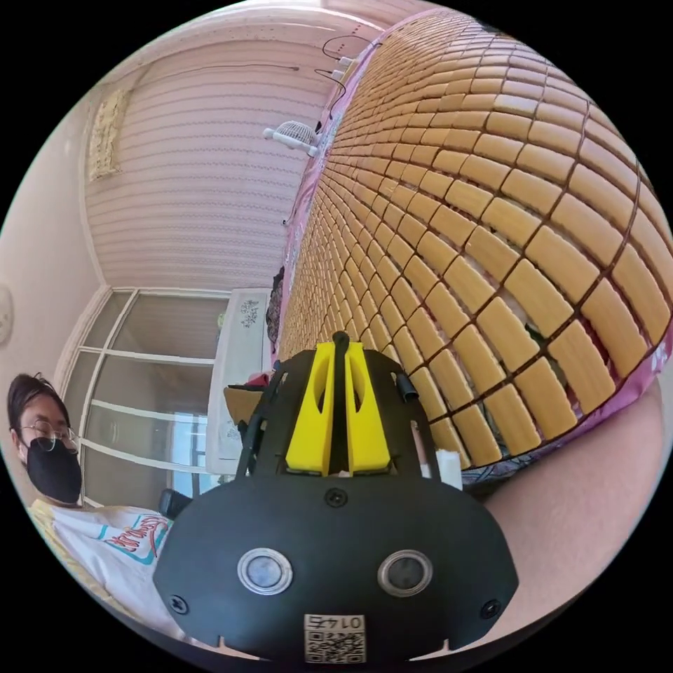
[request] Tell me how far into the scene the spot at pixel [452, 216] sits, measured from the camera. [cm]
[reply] 11.3 centimeters
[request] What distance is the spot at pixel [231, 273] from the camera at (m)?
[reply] 2.009 meters
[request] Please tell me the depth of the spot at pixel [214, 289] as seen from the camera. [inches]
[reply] 82.8 inches
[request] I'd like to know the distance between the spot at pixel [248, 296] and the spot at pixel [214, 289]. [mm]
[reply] 516 millimeters
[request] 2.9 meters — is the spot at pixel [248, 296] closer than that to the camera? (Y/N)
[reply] Y
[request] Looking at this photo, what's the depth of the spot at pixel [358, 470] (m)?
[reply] 0.056 meters
